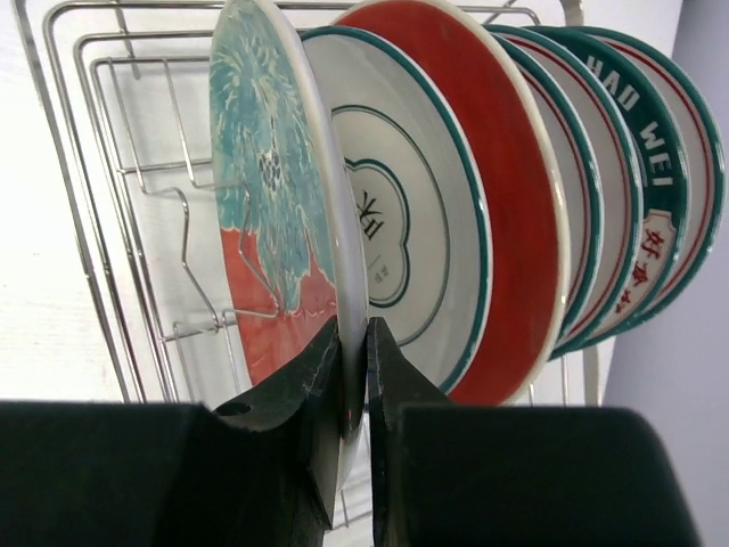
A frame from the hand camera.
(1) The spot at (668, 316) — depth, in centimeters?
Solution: 50
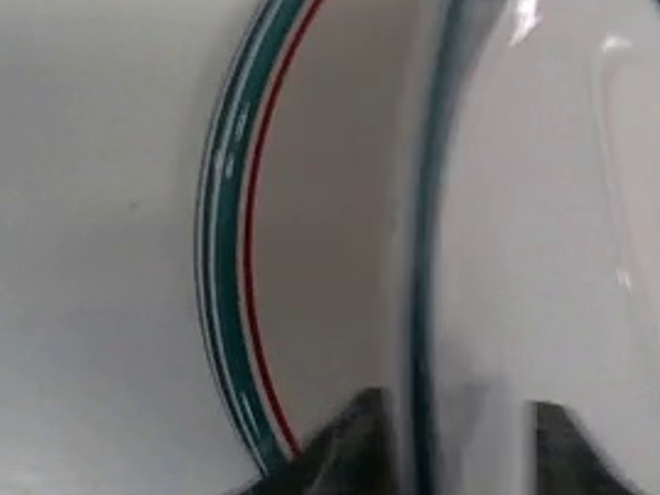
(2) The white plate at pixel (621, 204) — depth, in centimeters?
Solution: 24
